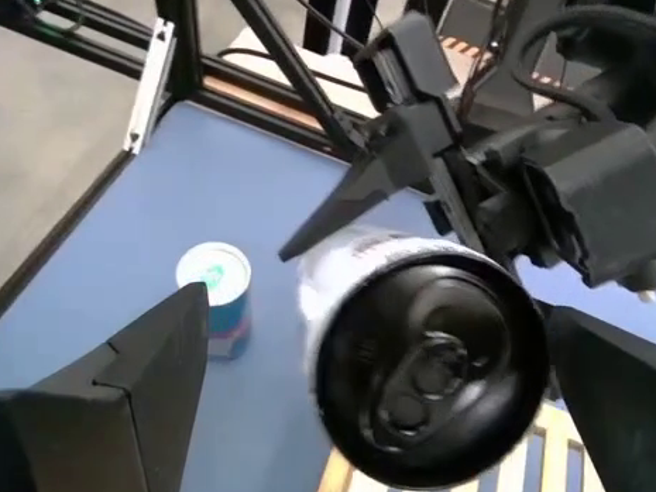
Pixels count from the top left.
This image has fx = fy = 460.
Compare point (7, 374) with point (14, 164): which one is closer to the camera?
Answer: point (7, 374)
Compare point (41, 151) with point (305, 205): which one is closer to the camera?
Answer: point (305, 205)
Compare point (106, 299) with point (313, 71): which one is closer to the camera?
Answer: point (106, 299)
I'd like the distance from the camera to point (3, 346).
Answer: roughly 16.3 in
